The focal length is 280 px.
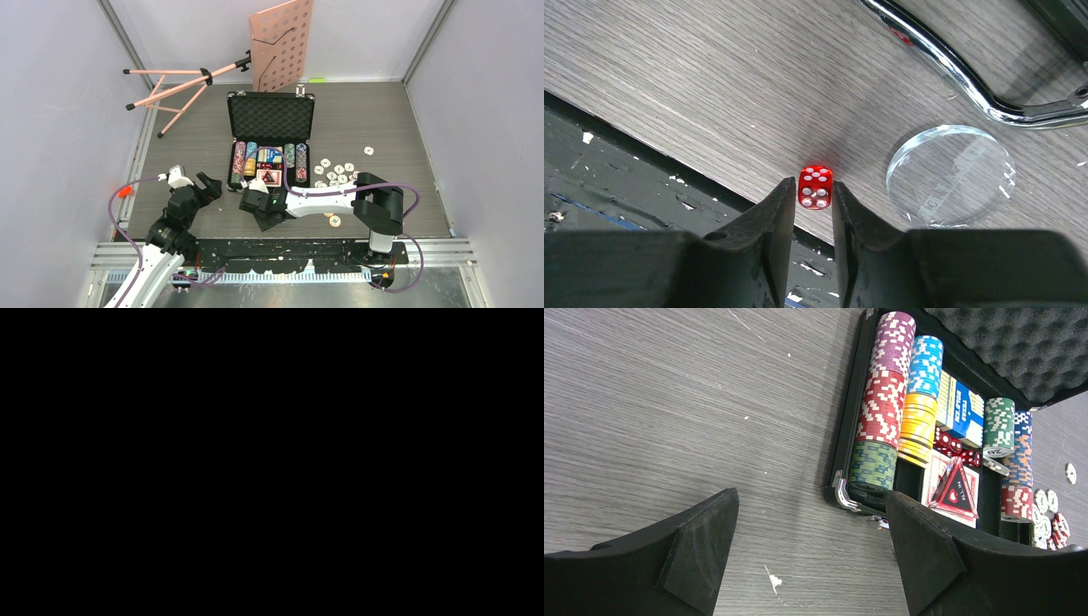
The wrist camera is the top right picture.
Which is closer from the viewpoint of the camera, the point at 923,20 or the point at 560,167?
the point at 923,20

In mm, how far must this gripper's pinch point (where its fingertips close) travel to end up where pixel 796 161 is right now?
17

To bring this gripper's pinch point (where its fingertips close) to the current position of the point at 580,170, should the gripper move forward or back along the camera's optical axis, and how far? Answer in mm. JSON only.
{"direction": "forward", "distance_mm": 24}

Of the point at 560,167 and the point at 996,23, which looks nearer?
the point at 996,23

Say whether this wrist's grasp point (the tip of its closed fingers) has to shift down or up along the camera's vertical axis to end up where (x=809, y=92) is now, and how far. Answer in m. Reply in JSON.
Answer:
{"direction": "up", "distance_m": 0.047}

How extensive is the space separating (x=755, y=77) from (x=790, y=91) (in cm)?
1.9

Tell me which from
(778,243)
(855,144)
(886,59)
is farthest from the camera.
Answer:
(855,144)

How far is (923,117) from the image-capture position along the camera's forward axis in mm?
137

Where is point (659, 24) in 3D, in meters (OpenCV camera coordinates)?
(-0.073, -0.060, 0.127)

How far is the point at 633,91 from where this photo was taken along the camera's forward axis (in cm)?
14.5

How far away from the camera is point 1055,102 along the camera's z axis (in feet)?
0.36

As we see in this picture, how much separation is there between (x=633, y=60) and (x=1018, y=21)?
0.577ft

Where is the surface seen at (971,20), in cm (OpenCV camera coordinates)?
(6.4, -5.5, 11.4)

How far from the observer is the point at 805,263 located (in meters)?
0.20

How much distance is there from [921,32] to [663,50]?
4.65 inches

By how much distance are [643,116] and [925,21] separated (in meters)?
0.15

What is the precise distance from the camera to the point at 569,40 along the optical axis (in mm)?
135

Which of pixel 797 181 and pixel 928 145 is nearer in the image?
pixel 928 145

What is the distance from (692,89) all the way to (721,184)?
0.06m

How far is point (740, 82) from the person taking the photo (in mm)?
137

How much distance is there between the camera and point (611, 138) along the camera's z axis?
0.16 metres

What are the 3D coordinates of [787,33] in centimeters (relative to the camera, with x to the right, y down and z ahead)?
(-1.3, -5.4, 12.4)

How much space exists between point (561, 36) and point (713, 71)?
0.249 feet

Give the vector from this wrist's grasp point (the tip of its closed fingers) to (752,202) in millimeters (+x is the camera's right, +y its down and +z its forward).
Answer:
(-38, 14, 27)

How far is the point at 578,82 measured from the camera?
146mm

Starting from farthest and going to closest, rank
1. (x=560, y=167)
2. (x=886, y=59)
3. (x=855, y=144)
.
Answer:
1. (x=560, y=167)
2. (x=855, y=144)
3. (x=886, y=59)

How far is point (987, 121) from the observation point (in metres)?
0.13
